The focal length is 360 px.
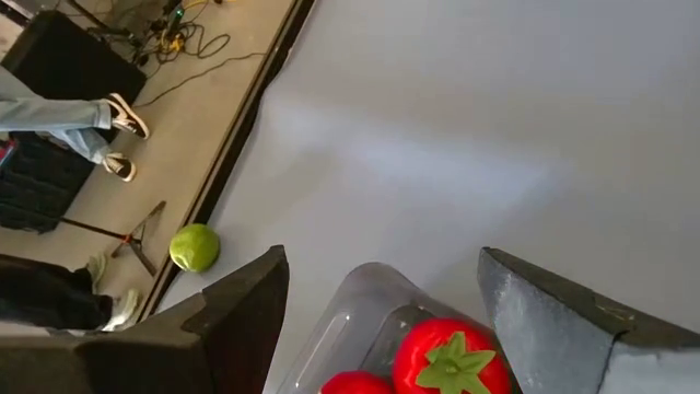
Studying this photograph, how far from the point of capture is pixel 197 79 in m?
2.126

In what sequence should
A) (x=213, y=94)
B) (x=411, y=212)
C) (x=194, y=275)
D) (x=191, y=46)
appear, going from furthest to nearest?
(x=191, y=46) > (x=213, y=94) > (x=194, y=275) > (x=411, y=212)

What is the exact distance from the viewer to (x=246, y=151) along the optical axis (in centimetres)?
44.3

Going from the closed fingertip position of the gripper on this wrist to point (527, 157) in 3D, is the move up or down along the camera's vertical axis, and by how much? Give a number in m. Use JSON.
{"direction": "up", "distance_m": 0.056}

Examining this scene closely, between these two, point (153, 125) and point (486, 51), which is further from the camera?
point (153, 125)

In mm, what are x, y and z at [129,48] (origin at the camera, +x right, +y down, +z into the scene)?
(-1603, -1091, 2513)

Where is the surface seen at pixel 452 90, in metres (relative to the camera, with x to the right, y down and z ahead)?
(0.098, -0.110, 0.351)

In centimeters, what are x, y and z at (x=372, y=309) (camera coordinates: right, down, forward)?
(1.4, 8.1, 26.4)

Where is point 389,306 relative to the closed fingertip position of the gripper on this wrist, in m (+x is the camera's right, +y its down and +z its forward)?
(0.019, 0.063, 0.166)

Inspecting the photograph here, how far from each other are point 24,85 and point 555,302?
8.416ft

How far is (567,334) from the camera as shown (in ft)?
0.224

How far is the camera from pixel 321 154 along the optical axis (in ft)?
1.284

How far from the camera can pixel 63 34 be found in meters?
2.003

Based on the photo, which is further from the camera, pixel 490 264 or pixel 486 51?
pixel 486 51

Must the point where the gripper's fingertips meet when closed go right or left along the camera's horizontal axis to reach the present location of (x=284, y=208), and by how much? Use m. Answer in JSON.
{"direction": "left", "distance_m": 0.084}

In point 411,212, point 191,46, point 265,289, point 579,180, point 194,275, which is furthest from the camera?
point 191,46

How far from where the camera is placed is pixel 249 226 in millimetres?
397

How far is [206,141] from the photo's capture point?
1.858 metres

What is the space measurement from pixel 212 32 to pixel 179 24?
0.415 metres

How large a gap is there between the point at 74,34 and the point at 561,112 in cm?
266.6

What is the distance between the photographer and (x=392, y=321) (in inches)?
11.03

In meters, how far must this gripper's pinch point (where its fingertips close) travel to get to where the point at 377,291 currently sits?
0.151

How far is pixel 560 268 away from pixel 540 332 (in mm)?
213

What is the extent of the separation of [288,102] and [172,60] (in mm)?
2344

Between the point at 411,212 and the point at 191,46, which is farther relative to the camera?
the point at 191,46

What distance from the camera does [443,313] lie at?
272 mm

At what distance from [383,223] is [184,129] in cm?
197.1
